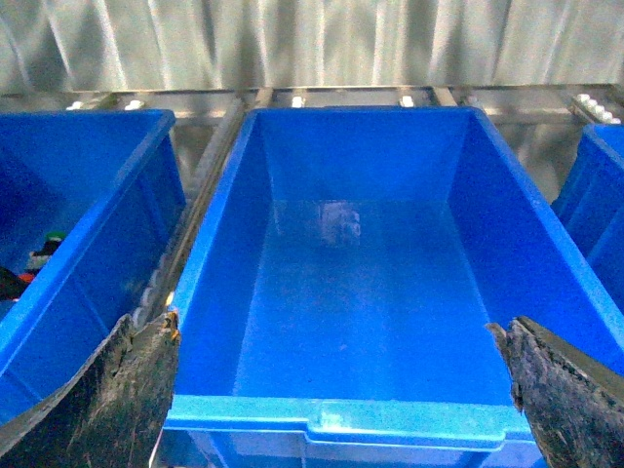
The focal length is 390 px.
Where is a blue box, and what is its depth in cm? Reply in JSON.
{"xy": [367, 236], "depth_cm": 65.8}
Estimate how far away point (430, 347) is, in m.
0.48
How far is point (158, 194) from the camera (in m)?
0.59
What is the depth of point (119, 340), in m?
0.08
